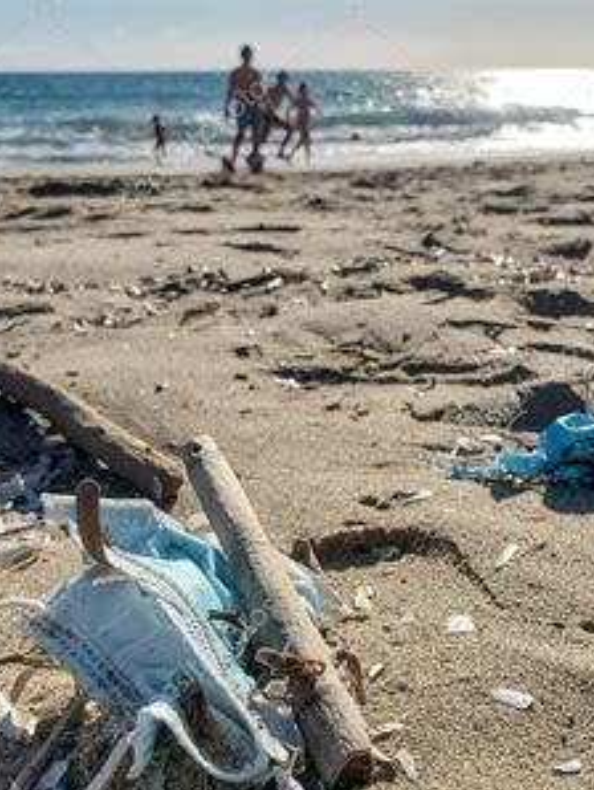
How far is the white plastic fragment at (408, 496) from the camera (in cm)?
87.7
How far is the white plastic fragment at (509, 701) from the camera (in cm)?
59.3
